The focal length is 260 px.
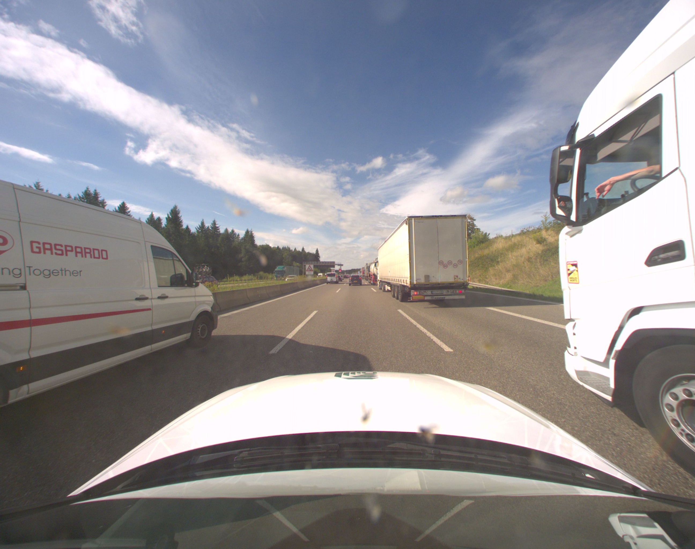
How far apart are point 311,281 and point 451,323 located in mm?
32629

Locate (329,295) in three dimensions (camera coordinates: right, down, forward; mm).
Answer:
(-1726, 1664, 19796)

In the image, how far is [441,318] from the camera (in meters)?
8.53

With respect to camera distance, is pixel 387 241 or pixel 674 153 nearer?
pixel 674 153

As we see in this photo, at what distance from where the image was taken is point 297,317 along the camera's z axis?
9.51 metres

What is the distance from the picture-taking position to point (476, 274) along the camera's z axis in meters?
31.0

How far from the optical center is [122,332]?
3738 mm

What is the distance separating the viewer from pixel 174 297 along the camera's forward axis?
488cm

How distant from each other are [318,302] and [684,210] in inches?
539

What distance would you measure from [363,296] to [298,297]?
4724 mm

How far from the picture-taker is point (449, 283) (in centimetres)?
1114

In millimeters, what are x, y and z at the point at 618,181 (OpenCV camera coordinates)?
(2410, -819, 2354)

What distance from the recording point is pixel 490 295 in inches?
649

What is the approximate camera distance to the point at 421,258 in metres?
11.2

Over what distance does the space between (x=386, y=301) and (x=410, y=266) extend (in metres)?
3.66

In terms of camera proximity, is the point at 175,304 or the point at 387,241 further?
the point at 387,241

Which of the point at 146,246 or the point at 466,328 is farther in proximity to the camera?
the point at 466,328

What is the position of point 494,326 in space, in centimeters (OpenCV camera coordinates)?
(394, 147, 720)

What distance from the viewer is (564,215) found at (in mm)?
2703

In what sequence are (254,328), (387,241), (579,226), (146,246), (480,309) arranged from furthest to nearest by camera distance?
(387,241)
(480,309)
(254,328)
(146,246)
(579,226)

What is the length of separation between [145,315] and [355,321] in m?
5.56

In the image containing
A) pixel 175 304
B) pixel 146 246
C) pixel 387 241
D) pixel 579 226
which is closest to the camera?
pixel 579 226

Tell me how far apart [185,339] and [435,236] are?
9603 mm
